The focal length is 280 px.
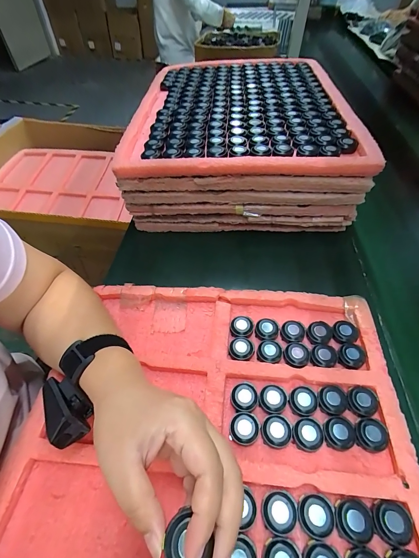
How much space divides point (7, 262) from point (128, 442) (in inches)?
8.17

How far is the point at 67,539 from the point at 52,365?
0.505 ft

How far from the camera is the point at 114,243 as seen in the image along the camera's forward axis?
0.650 meters

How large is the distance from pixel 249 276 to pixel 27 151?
0.867m

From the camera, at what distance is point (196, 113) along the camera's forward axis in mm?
501

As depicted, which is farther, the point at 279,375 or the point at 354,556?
the point at 279,375

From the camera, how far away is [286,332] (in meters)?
0.347

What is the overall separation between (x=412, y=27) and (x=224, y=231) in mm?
1239

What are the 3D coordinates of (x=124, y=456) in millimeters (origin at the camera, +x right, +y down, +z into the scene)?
(-54, 114, 178)

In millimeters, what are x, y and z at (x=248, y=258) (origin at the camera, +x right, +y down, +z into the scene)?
(72, -38, 515)

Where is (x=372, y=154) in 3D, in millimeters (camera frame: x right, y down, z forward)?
(225, -171, 382)

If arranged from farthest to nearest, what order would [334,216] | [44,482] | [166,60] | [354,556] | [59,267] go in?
[166,60] → [334,216] → [59,267] → [44,482] → [354,556]

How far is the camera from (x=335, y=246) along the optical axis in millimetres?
492

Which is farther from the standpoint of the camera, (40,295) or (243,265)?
(243,265)

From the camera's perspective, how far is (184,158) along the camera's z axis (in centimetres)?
38.9

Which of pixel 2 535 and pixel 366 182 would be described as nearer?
pixel 2 535

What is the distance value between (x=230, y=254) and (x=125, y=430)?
37.9 cm

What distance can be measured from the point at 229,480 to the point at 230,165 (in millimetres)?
349

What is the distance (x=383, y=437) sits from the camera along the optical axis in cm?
26.7

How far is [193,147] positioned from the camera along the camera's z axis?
414mm

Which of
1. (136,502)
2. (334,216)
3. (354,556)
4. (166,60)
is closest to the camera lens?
(136,502)

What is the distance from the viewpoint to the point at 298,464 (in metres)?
0.267

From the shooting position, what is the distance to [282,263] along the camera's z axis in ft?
1.642
